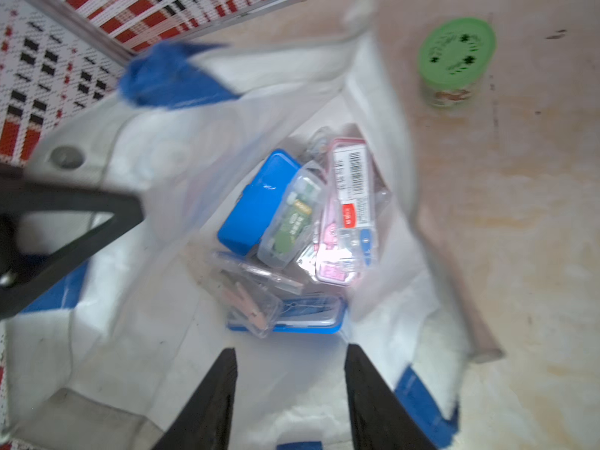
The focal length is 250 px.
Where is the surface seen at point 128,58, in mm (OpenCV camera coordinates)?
(-452, -409, 628)

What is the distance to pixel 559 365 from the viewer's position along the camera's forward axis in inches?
9.63

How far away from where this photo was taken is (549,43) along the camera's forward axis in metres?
0.285

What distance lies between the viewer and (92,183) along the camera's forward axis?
0.430 ft

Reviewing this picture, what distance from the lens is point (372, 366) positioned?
86 millimetres

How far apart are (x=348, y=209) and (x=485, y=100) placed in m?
0.197

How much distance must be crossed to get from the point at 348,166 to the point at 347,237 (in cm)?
7.3

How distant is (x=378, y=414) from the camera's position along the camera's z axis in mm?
68

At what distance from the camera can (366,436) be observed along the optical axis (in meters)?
0.080

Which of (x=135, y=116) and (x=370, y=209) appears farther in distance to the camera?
(x=370, y=209)

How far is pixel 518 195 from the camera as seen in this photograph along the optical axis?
0.904ft

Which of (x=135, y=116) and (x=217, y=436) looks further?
(x=135, y=116)

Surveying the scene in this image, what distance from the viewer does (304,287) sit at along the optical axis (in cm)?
33.8

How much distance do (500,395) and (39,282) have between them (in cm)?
37.3

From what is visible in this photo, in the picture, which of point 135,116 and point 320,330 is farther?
point 320,330

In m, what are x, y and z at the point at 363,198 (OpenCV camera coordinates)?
(0.066, -0.026, 0.274)

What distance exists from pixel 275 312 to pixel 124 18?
27.40 inches

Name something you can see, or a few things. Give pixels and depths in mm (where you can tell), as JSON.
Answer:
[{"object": "green-lidded jar", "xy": [456, 54], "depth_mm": 270}, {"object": "canvas bag", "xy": [141, 320]}]
